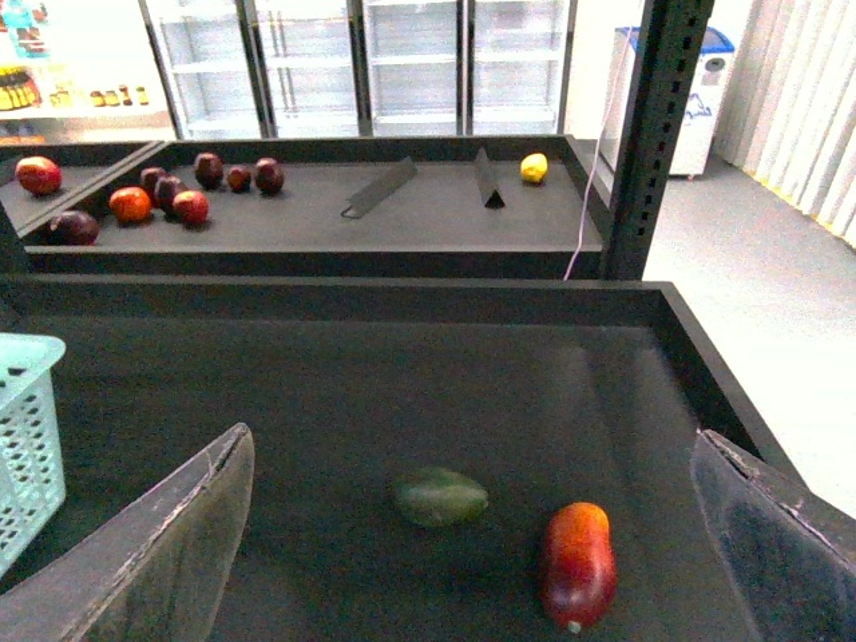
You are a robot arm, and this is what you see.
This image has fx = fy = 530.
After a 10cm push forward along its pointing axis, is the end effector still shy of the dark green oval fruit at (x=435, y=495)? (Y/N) Y
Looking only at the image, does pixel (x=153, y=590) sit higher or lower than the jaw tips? Lower
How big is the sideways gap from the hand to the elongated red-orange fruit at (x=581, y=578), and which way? Right: 12.1cm
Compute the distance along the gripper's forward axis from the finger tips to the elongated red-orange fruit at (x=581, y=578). 20.6cm
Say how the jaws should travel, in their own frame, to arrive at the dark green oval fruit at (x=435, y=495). Left: 0.2cm / down: 33.7cm / forward: 29.6cm
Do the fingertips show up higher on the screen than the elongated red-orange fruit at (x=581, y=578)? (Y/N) Y
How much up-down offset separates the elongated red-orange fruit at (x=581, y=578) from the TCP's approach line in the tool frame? Down: 33.9cm
